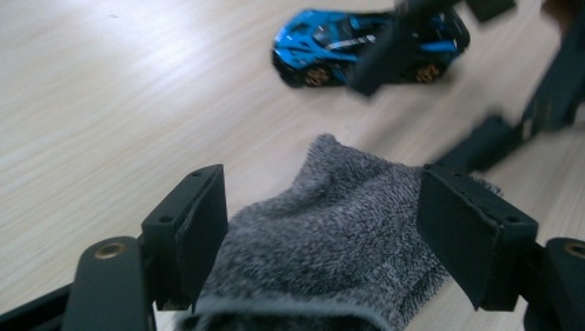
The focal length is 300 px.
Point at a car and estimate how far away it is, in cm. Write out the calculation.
Location: (322, 42)
Edge pixels: (273, 48), (467, 48)
Size in the image = 467 - 273 = 194 px
Physical size: about 14.9 cm
Distance = focal length * physical size / size in the image = 300 * 14.9 / 194 = 23.0 cm
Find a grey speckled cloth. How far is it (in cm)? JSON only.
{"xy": [327, 265], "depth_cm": 14.3}
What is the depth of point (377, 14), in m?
0.24
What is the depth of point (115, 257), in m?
0.06
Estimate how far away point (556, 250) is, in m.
0.06
